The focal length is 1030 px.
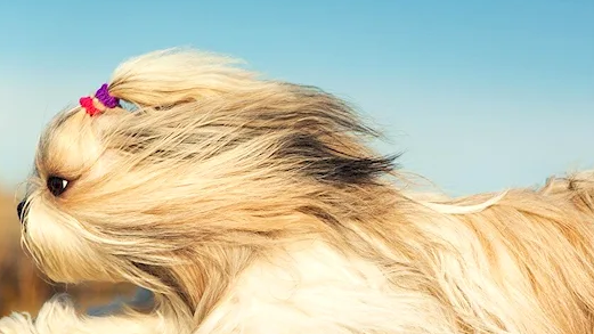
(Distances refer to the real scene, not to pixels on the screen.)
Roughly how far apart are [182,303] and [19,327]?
49 cm

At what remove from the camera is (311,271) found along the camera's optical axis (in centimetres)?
282

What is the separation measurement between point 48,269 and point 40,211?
188 millimetres

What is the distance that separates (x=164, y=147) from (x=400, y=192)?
71cm

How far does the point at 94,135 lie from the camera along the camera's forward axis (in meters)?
3.08

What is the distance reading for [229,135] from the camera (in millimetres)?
3033

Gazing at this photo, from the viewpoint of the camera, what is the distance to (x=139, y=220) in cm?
294

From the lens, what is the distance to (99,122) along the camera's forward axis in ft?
10.2

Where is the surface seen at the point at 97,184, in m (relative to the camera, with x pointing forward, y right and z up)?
(3.00, -0.57, -0.05)

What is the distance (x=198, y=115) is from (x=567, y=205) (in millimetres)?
1164

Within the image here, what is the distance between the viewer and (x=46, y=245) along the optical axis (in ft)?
9.91

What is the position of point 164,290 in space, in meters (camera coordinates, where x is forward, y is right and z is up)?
(3.04, -0.39, -0.36)

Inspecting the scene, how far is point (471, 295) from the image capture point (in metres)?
2.86

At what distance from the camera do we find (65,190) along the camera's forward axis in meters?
3.04

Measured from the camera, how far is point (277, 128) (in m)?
3.07

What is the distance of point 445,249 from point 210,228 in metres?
0.67

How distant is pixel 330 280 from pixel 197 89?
775 mm

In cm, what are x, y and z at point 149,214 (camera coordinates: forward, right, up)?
(294, -41, -14)
